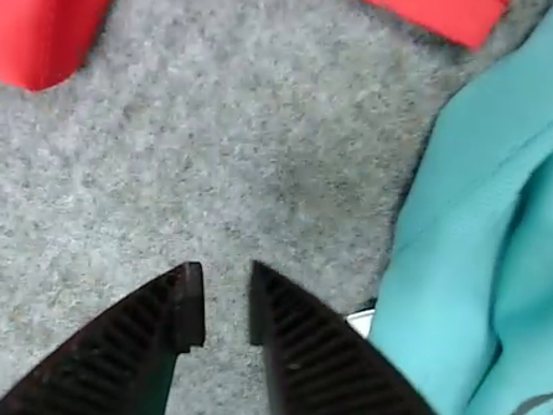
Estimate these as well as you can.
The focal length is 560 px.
At what distance from the camera does the point at (305, 1) appear, in centimeters? 13.3
Estimate how far from the lens the point at (77, 414) is. Report lengths in centimeters. 8.4
what's the real distance the point at (221, 398) to the point at (305, 1)
Report lengths in centimeters. 12.9
